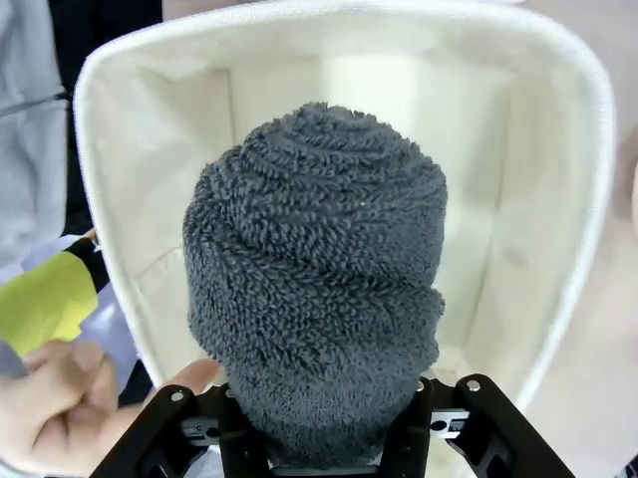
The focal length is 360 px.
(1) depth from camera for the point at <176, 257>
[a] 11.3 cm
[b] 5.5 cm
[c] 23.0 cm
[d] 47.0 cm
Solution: c
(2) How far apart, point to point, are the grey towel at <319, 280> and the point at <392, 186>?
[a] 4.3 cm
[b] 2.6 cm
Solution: b
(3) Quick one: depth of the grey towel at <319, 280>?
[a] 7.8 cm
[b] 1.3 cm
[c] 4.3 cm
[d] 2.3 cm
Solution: a
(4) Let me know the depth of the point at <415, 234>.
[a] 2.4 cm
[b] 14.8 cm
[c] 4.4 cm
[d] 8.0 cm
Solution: d
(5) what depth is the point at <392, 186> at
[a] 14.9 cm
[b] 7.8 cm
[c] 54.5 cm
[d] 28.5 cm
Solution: b
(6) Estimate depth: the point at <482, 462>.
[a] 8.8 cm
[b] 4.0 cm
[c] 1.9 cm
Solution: a
